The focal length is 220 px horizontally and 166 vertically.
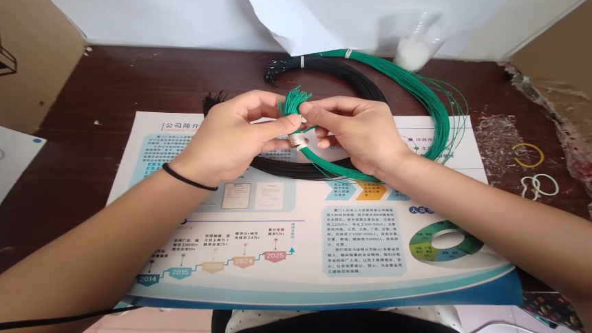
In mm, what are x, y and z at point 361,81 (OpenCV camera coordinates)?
(88, -148, 296)

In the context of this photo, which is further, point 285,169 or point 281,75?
point 281,75

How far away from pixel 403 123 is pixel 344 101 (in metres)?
0.113

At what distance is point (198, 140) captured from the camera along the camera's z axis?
18.7 cm

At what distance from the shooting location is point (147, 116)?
30.0cm

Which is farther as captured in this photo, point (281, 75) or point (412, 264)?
point (281, 75)

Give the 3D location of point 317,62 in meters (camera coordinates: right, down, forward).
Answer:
(0.031, -0.190, 0.322)

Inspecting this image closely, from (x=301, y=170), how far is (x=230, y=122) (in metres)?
0.093

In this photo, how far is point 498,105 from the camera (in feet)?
0.934

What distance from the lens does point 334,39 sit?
322 mm

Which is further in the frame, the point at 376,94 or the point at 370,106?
the point at 376,94

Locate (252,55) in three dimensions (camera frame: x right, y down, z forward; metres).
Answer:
(-0.062, -0.215, 0.350)

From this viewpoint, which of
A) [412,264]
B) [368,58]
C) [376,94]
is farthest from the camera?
[368,58]

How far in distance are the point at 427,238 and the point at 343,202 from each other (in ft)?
0.330

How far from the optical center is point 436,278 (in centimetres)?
19.1

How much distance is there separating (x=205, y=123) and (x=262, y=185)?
0.326 feet

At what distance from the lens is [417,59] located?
0.994 ft

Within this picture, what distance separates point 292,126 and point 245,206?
4.78 inches

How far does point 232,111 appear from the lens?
0.203 meters

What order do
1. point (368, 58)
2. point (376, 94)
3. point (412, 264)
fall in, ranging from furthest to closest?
1. point (368, 58)
2. point (376, 94)
3. point (412, 264)

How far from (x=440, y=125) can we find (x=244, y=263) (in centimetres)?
30.4

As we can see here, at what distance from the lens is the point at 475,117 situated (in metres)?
0.279

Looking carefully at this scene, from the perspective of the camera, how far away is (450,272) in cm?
19.3
